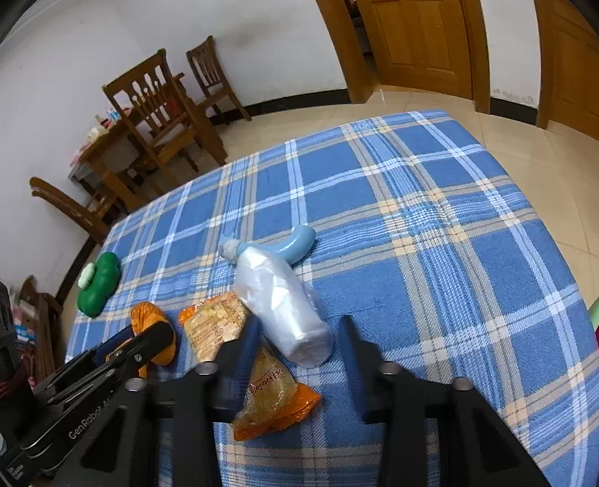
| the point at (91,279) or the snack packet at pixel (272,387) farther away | point at (91,279) |
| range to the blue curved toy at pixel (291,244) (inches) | 6.3 |
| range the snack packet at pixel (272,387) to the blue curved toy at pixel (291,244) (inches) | 3.5 |
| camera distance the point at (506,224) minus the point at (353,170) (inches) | -3.3 |
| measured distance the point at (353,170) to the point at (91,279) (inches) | 13.1 |
